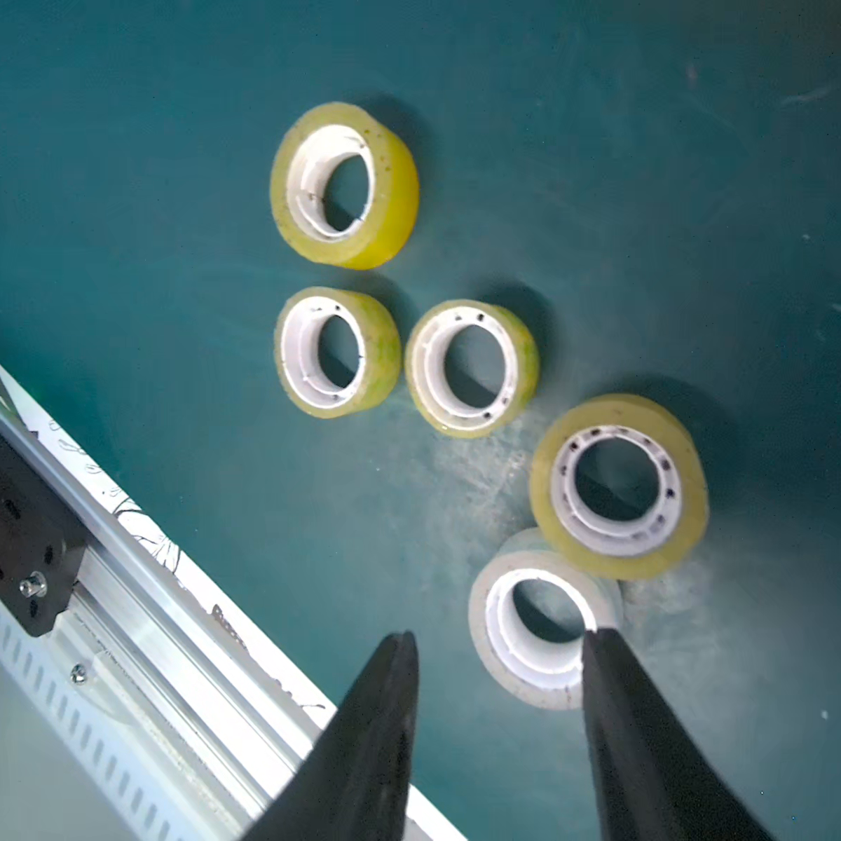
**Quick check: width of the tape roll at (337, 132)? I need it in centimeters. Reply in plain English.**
About 5.2 centimeters across.

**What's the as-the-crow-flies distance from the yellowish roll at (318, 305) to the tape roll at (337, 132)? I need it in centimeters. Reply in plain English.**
5.4 centimeters or so.

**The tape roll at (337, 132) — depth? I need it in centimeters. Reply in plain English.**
About 15.8 centimeters.

